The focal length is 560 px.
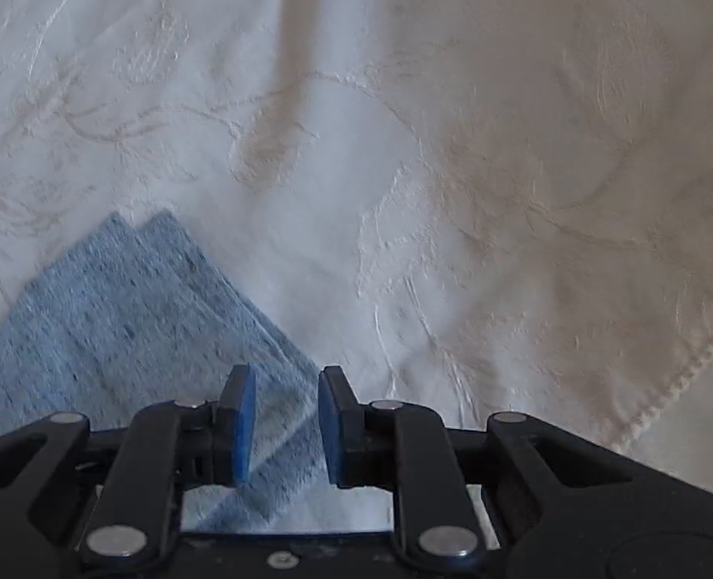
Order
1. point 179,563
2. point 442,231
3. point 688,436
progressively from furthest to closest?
1. point 442,231
2. point 688,436
3. point 179,563

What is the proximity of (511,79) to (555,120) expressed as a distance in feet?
0.09

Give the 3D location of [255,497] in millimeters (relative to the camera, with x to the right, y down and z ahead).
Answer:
(-33, 72, 182)

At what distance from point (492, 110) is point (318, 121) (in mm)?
74

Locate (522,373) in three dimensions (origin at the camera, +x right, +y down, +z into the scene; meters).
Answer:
(0.056, 0.029, 0.182)

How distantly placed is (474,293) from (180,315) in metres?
0.11

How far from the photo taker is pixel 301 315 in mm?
205

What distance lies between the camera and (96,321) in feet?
0.70

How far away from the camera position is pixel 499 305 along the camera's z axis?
0.19 metres

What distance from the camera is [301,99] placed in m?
0.24

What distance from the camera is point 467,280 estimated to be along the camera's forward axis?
0.653ft

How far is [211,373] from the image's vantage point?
201 mm

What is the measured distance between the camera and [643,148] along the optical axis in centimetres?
17.3

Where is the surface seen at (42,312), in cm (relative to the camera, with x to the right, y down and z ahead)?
(-13.7, 1.3, 22.0)

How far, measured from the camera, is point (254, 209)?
0.739 feet

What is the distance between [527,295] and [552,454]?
11.4 centimetres

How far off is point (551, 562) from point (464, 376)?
133 mm

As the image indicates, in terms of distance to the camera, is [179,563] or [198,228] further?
[198,228]

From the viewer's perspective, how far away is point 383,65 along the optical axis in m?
0.23

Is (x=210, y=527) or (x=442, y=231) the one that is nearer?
(x=210, y=527)

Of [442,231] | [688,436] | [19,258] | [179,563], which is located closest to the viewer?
[179,563]

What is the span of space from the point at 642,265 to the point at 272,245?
0.452ft

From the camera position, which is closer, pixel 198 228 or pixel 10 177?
pixel 198 228
